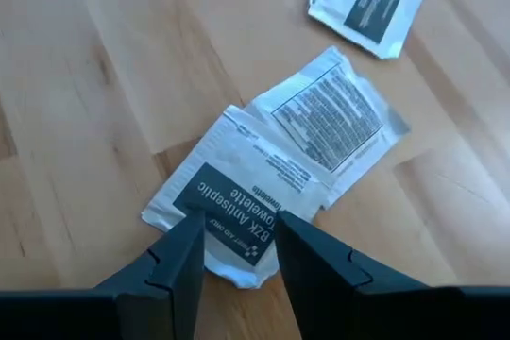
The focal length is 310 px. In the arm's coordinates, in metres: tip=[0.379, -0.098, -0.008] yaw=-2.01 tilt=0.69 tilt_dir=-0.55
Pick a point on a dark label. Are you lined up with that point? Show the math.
Dark label: at (241, 218)
Going straight down, the gripper lands at: (244, 223)
Error right in the image ≈ -0.001 m
Error up in the image ≈ 0.002 m
Image right, in the arm's axes = (cos(yaw), sin(yaw)) = (cos(-2.01), sin(-2.01)) = (-0.425, -0.905)
Image up, in the arm's axes = (-sin(yaw), cos(yaw)) = (0.905, -0.425)
Move = error right * image right + error up * image up = -0.001 * (-0.425, -0.905) + 0.002 * (0.905, -0.425) = (0.002, 0.000) m
Target = tip + move = (0.379, -0.098) + (0.002, 0.000) = (0.381, -0.098) m
Length of the move = sqrt(0.002^2 + 0.000^2) = 0.002 m
Lined up (within 0.02 m)? 0.002 < 0.02, so yes
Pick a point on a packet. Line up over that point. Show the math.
Packet: at (245, 176)
Going straight down, the gripper lands at: (244, 223)
Error right in the image ≈ 0.001 m
Error up in the image ≈ 0.017 m
Image right, in the arm's axes = (cos(yaw), sin(yaw)) = (cos(-2.01), sin(-2.01)) = (-0.425, -0.905)
Image up, in the arm's axes = (-sin(yaw), cos(yaw)) = (0.905, -0.425)
Move = error right * image right + error up * image up = 0.001 * (-0.425, -0.905) + 0.017 * (0.905, -0.425) = (0.015, -0.008) m
Target = tip + move = (0.379, -0.098) + (0.015, -0.008) = (0.394, -0.106) m
Length of the move = sqrt(0.015^2 + (-0.008)^2) = 0.017 m
Lined up before moving (within 0.02 m)? 0.017 < 0.02, so yes
